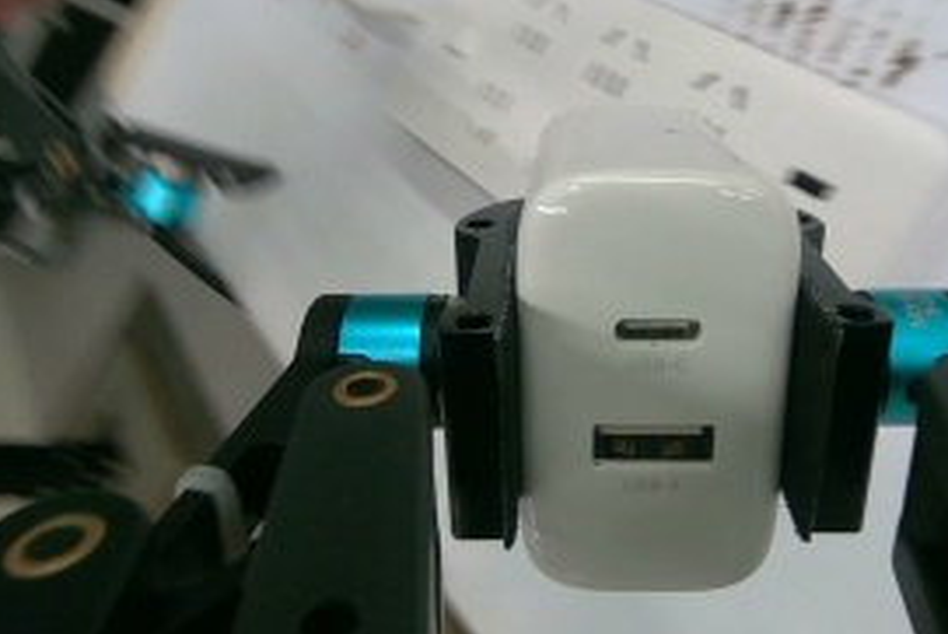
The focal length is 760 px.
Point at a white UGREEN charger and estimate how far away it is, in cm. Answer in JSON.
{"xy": [659, 232], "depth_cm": 8.0}
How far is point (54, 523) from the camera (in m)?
0.055
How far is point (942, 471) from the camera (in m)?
0.065
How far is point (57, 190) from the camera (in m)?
0.196
